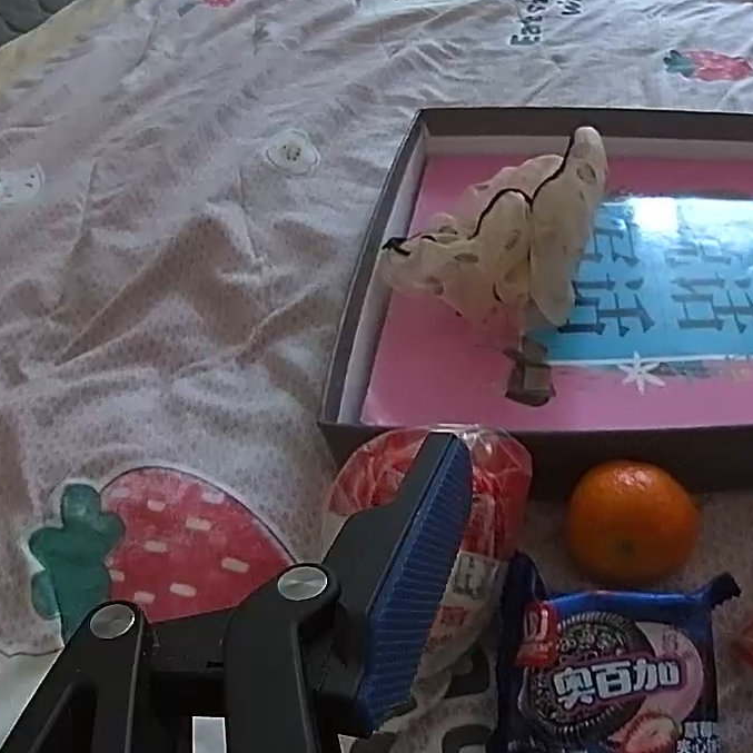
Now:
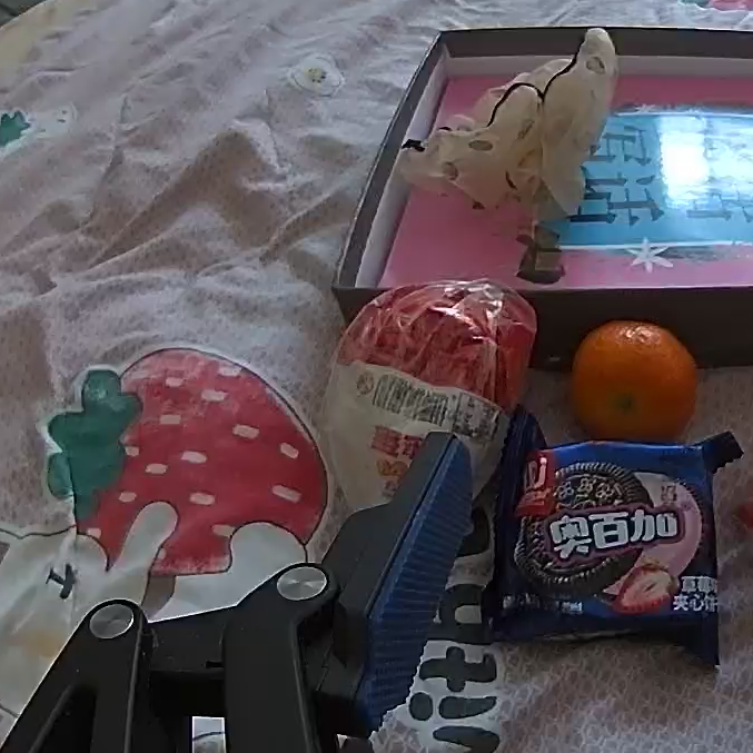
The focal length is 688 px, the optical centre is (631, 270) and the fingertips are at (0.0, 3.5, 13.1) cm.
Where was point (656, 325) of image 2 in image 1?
[653, 466]
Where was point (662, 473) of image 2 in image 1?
[663, 622]
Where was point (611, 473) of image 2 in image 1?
[612, 623]
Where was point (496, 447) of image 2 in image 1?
[496, 595]
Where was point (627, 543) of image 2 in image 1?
[630, 692]
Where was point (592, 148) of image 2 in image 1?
[581, 252]
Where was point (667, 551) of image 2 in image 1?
[670, 698]
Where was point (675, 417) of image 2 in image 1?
[673, 558]
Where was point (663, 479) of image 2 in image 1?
[665, 628]
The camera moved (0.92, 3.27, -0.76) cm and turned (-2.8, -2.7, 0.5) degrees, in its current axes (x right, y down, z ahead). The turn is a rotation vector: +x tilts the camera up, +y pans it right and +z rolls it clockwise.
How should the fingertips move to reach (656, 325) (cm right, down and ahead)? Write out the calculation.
In image 1: (653, 466)
Lens distortion: small
With the camera's turn undone = (653, 466) rotated by (2.8, 2.7, -0.5) degrees = (687, 430)
Disparity in y = 430 - 325 = 105 px
Pixels from centre = 430 - 270 = 160 px
Depth = (focal length * move down - pixels from centre * move ahead) / disparity = (688 * 3.27 - 160 * (-0.76)) / 105 = (2249.76 - (-121.6)) / 105 = 2371.36 / 105 = 22.6 cm
Right of the camera = (x - centre x) * depth / focal length = (656 - 631) * 22.6 / 688 = 0.8 cm
Down from the camera = (y - centre y) * depth / focal length = (325 - 270) * 22.6 / 688 = 1.8 cm
Offset = (right, down, depth) - fingertips = (0.8, 1.8, 22.6) - (0.0, 3.5, 13.1) = (0.8, -1.7, 9.5) cm
Between the fingers? no
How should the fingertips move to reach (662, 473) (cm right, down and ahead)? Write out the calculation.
In image 1: (663, 622)
Lens distortion: too large to triangulate
Depth by eye: about 18.3 cm
Right of the camera: about 0.9 cm
Down from the camera: about 5.6 cm
Offset = (right, down, depth) - fingertips = (0.9, 5.6, 18.3) - (0.0, 3.5, 13.1) = (0.9, 2.1, 5.2) cm
Between the fingers? no
